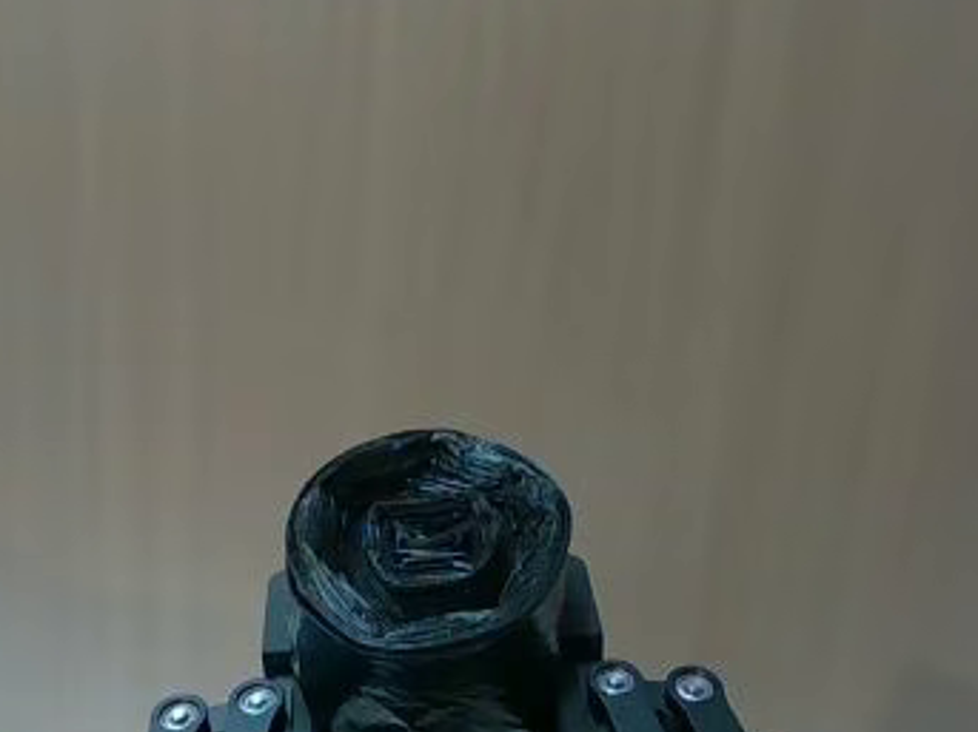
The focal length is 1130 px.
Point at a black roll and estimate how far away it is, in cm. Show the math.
Location: (429, 536)
Edge pixels: (297, 635), (554, 635)
Apparent size = 554 − 297 = 257 px
Actual size ≈ 3.1 cm
Depth = focal length × actual size / apparent size = 1130 × 3.1 / 257 = 13.6 cm
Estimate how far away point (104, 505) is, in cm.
49.7
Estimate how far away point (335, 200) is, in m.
0.447
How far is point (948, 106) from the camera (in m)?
0.417
